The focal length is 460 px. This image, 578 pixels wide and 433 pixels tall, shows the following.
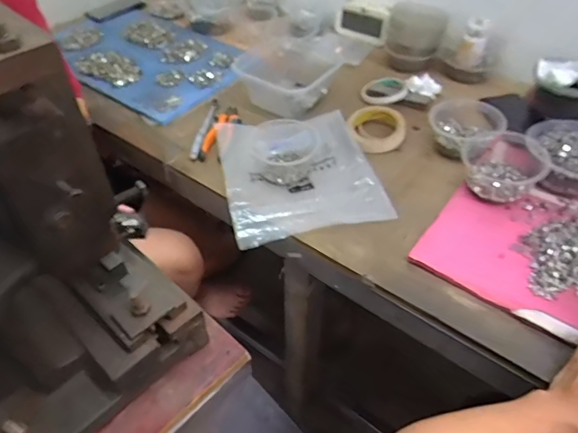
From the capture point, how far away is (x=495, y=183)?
2.243ft

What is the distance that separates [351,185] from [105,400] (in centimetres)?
45.6

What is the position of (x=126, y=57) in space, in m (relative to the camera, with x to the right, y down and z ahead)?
(-0.366, -0.360, 1.007)

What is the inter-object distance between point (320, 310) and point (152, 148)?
2.374ft

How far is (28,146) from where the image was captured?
1.054 feet

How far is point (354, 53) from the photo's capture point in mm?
1097

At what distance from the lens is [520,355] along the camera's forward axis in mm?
542

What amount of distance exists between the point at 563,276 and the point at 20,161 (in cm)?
61.8

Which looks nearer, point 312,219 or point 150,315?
point 150,315

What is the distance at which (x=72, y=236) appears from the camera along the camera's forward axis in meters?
0.381

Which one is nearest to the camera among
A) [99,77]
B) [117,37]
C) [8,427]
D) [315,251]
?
[8,427]

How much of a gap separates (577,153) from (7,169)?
0.714m

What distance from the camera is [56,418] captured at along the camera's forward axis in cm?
48.6

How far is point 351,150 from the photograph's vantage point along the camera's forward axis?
78.8 centimetres

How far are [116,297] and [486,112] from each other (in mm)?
676

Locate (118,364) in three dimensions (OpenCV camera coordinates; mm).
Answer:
(-187, 162, 489)

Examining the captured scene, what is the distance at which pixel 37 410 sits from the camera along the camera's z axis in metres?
0.488

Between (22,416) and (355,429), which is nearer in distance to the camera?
(22,416)

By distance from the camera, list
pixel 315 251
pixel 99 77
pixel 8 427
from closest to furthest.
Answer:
pixel 8 427 < pixel 315 251 < pixel 99 77

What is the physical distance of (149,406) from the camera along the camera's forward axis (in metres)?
0.526

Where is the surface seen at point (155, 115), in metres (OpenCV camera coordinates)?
(-0.257, -0.195, 0.862)

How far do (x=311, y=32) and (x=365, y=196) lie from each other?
1.871 feet

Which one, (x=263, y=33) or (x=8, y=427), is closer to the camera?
(x=8, y=427)
